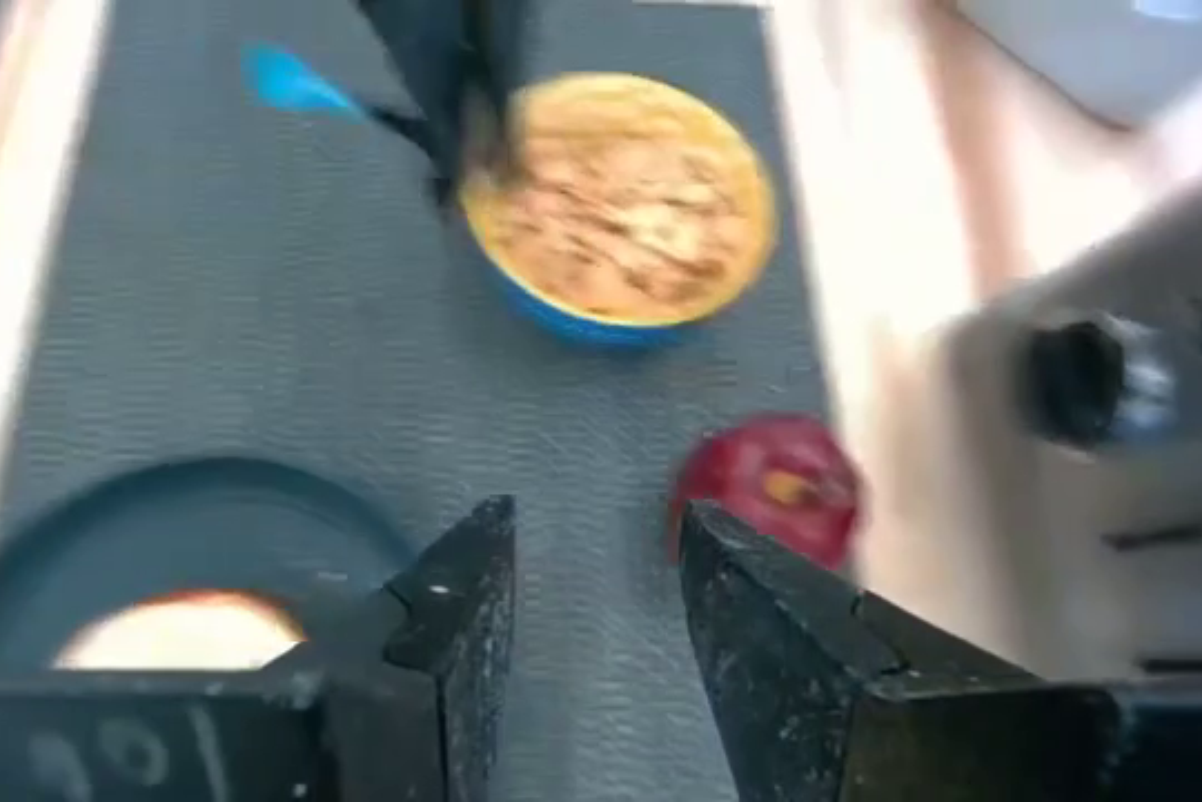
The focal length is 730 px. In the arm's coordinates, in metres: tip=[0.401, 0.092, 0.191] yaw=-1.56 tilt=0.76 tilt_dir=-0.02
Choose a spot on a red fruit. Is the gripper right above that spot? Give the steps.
Red fruit: pixel (771, 466)
Going straight down, the gripper lands at: (547, 644)
Error right in the image ≈ 0.070 m
Error up in the image ≈ 0.050 m
Image right, in the arm's axes = (cos(yaw), sin(yaw)) = (cos(-1.56), sin(-1.56)) = (0.011, -1.000)
Image up, in the arm's axes = (-sin(yaw), cos(yaw)) = (1.000, 0.011)
Move = error right × image right + error up × image up = 0.070 × (0.011, -1.000) + 0.050 × (1.000, 0.011) = (0.051, -0.069) m
Target = tip + move = (0.401, 0.092) + (0.051, -0.069) = (0.452, 0.023) m
Distance to move = √(0.051² + (-0.069)²) = 0.086 m
Lined up (within 0.02 m)? 0.086 ≥ 0.02, so no
